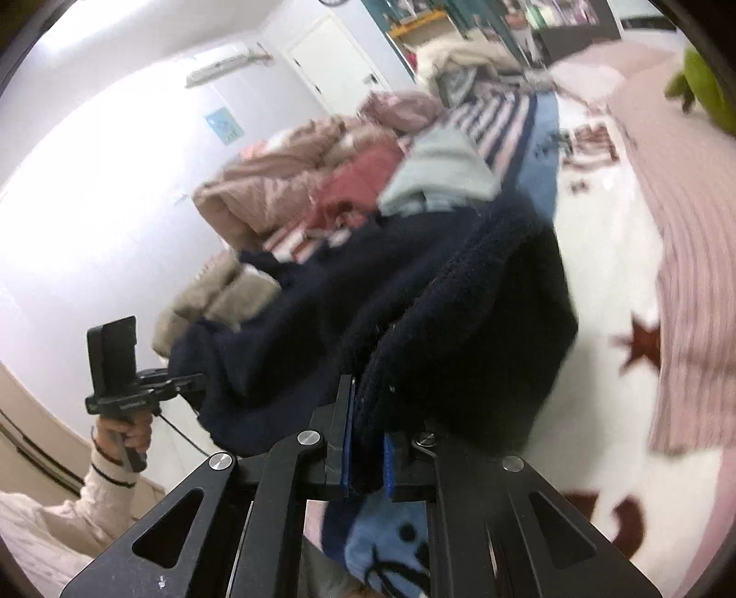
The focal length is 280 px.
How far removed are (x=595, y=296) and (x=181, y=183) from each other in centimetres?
276.4

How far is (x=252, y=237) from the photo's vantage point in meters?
0.82

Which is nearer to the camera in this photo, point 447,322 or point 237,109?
point 447,322

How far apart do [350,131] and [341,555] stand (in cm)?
125.3

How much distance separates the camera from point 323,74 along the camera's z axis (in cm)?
249.8

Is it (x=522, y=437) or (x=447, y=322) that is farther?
(x=522, y=437)

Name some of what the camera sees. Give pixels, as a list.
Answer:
- plush white spread (612,284)
- pink blanket (690,276)

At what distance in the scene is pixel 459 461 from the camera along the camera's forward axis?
0.211 ft

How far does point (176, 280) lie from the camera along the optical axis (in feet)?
6.69

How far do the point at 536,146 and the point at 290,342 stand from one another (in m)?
0.53

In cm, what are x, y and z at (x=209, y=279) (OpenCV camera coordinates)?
(-29.7, -6.3, 49.0)

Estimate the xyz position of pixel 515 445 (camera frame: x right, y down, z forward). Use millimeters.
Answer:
(87, 76, 132)

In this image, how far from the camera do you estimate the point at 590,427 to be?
0.12 m

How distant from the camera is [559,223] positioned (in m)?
0.24

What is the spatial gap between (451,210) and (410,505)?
0.31m

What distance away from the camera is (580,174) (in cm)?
26.5

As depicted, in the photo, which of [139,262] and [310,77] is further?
[310,77]

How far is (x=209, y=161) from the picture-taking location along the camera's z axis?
2096 millimetres
